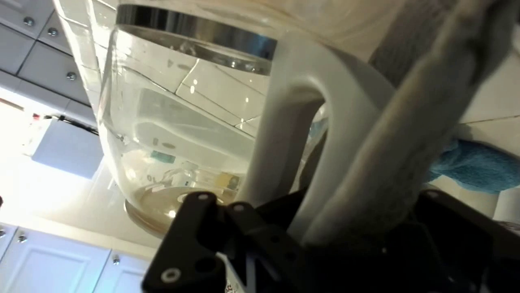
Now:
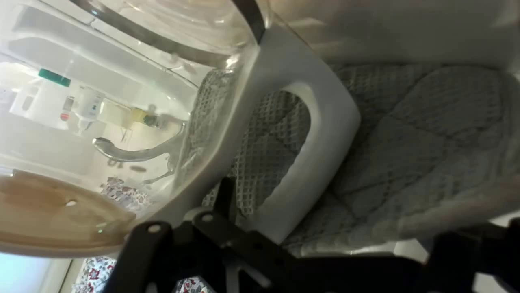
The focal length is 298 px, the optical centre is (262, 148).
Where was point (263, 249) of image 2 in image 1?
on the gripper
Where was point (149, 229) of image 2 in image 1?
on the gripper
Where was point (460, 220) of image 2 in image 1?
on the gripper
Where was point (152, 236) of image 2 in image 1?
on the gripper
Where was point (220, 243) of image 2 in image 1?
on the gripper
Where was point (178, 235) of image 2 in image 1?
on the gripper
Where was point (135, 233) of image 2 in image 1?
on the gripper
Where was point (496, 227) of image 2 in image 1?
on the gripper
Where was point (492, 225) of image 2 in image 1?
on the gripper
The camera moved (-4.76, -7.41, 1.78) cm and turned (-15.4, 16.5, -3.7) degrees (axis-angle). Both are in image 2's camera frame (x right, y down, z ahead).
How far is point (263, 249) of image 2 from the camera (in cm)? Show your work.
Same point in image 1: it moves with the camera, so can't triangulate
Depth ≈ 8.9 cm
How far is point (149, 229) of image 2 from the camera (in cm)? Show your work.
Same point in image 1: it moves with the camera, so can't triangulate
Depth ≈ 10.5 cm
